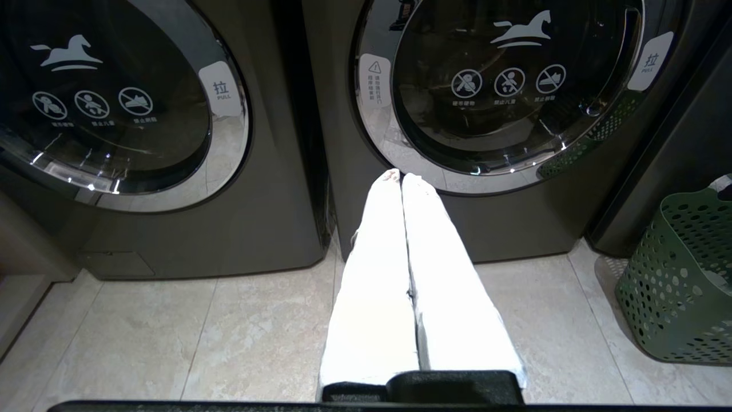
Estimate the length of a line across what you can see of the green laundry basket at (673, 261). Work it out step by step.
Physical size ~ 37.0 cm
Endpoints: (673, 194), (673, 361)
Size in the image = 361 - 194 = 167 px
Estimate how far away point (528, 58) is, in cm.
63.1
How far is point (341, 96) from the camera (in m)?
0.668
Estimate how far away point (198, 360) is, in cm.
91.2
